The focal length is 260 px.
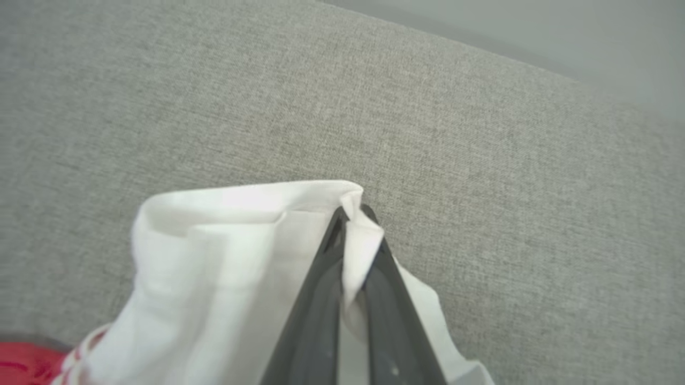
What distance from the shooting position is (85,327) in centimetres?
9.3

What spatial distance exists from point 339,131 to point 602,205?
146 millimetres

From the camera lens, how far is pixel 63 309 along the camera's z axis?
93 millimetres

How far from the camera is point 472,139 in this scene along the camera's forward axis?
0.446 feet

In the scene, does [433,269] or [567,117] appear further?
[567,117]

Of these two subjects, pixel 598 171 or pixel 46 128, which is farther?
pixel 598 171

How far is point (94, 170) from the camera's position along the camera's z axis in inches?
4.18

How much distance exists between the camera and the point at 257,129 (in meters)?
0.12

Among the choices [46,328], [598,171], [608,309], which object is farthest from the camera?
[598,171]

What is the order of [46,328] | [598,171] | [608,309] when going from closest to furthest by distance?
[46,328] < [608,309] < [598,171]

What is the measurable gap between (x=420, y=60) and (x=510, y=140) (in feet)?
0.22

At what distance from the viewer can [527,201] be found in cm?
13.0

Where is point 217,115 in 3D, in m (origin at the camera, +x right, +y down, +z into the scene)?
(-0.056, -0.036, 0.120)

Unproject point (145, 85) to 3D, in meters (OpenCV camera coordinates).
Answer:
(-0.090, -0.050, 0.119)

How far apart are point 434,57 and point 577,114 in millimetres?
95

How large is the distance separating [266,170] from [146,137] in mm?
53

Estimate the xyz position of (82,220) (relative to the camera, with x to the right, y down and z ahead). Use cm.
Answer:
(-10.2, 1.0, 10.1)

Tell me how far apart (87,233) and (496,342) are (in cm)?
17.3

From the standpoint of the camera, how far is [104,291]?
0.10 metres

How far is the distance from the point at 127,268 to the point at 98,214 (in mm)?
25

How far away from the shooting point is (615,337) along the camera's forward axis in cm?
12.0

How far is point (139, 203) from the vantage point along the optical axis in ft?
0.34
